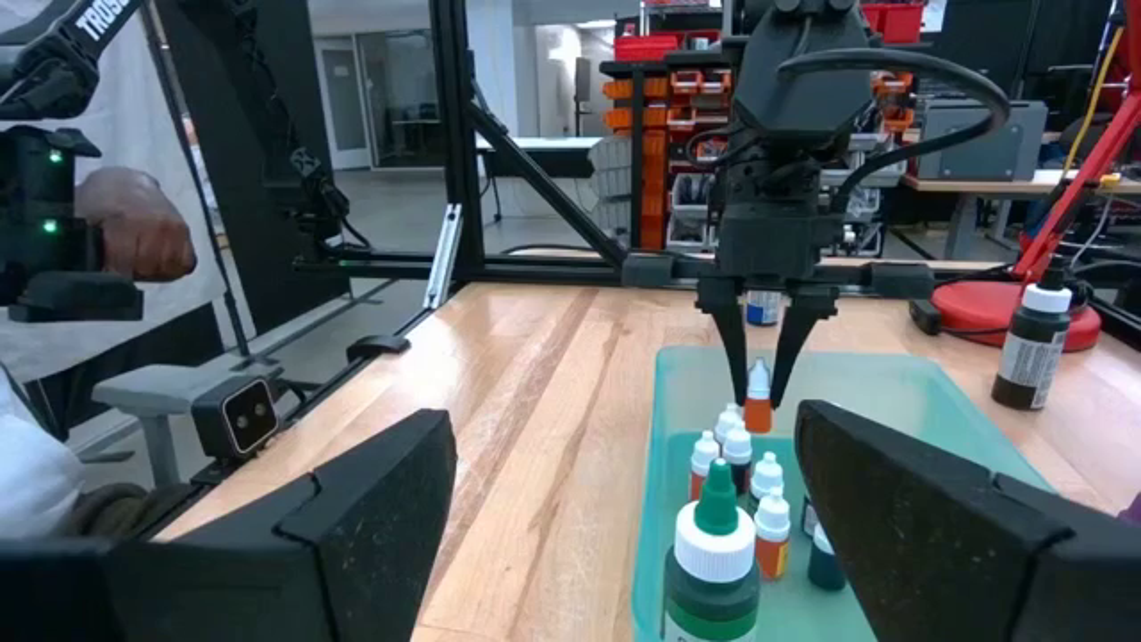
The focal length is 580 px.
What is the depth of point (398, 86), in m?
4.350
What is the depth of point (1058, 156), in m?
2.456
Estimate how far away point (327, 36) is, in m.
4.283
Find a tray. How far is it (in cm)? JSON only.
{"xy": [897, 389], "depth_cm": 38.8}
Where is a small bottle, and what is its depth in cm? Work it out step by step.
Location: (774, 525)
Edges: (771, 491), (771, 578)
Apparent size = 578 − 491 = 87 px
Real size ≈ 4.5 cm
Distance = focal length × real size / apparent size = 580 × 4.5 / 87 = 30.0 cm
